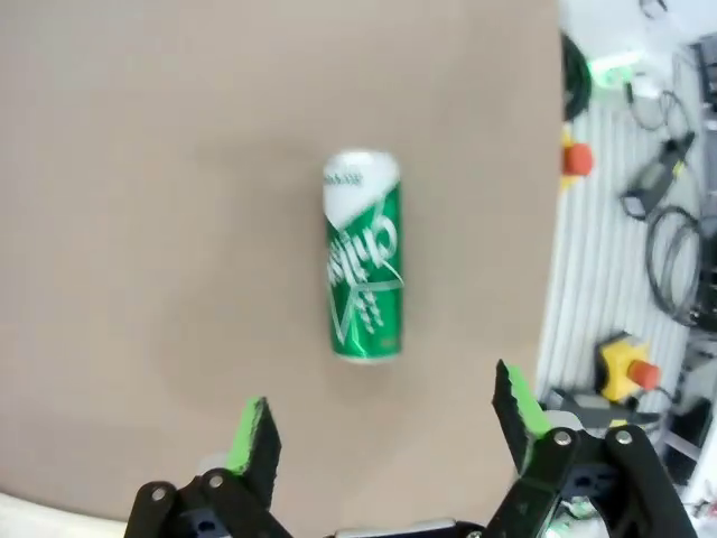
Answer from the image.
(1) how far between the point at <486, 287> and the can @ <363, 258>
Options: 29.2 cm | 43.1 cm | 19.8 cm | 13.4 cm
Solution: 13.4 cm
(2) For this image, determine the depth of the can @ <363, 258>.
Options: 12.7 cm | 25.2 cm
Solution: 25.2 cm
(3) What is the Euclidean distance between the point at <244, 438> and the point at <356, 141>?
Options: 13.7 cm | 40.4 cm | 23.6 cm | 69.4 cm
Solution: 23.6 cm
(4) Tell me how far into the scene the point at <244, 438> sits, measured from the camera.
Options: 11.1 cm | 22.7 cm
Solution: 11.1 cm
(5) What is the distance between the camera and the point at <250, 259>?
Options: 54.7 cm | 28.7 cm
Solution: 28.7 cm
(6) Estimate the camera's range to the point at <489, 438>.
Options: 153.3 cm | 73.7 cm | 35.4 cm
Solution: 35.4 cm
